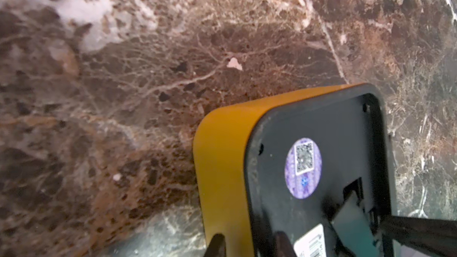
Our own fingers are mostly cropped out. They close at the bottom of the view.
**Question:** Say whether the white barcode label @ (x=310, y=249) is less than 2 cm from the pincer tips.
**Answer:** No

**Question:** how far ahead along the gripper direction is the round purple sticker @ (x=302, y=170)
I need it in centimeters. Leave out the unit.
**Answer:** 2.1

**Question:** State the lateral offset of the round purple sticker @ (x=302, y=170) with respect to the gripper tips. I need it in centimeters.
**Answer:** right 2.3

